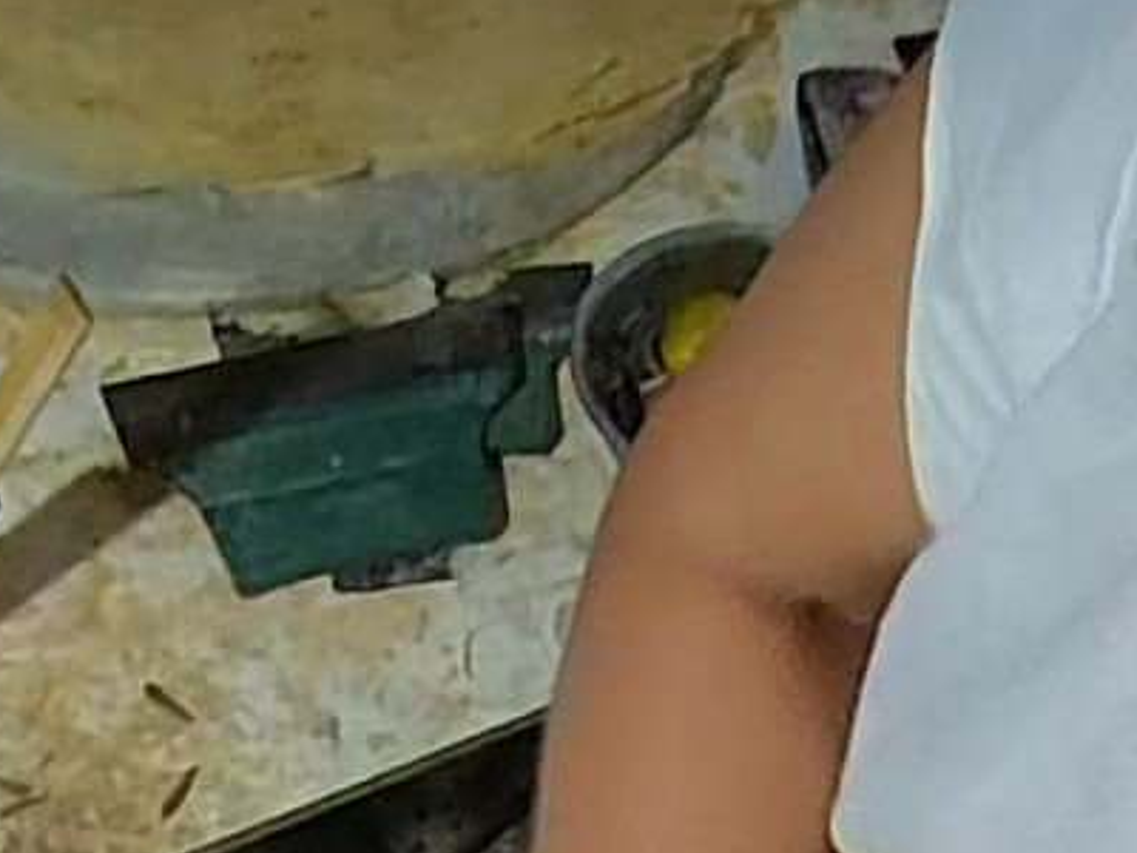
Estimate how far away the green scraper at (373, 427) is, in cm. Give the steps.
Edges: (106, 412), (589, 278)
Real size ~ 24.3 cm
Size in the image = sqrt((589 - 106)**2 + (412 - 278)**2) = 501 px
Focal length ~ 1770 px
Depth = focal length * real size / size in the image = 1770 * 24.3 / 501 = 85.9 cm
